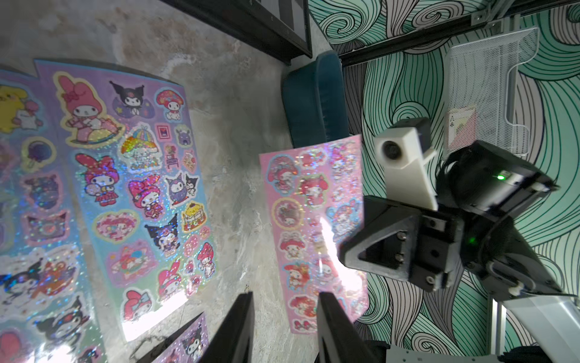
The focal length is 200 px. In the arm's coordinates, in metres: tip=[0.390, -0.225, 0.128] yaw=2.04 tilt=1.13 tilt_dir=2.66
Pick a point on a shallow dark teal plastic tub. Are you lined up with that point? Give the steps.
Shallow dark teal plastic tub: pixel (313, 87)
Where the gripper would land if lowered straight down: (150, 263)
Error right in the image ≈ 0.174 m
Error up in the image ≈ 0.197 m
Image right, in the arm's axes = (cos(yaw), sin(yaw)) = (cos(2.04), sin(2.04)) = (-0.452, 0.892)
Image up, in the arm's axes = (-sin(yaw), cos(yaw)) = (-0.892, -0.452)
Move = error right · image right + error up · image up = 0.174 · (-0.452, 0.892) + 0.197 · (-0.892, -0.452) = (-0.254, 0.066) m
Target = tip + move = (0.390, -0.225) + (-0.254, 0.066) = (0.136, -0.159) m
Length of the move = √((-0.254)² + 0.066²) = 0.262 m
Lined up (within 0.02 m)? 0.262 ≥ 0.02, so no
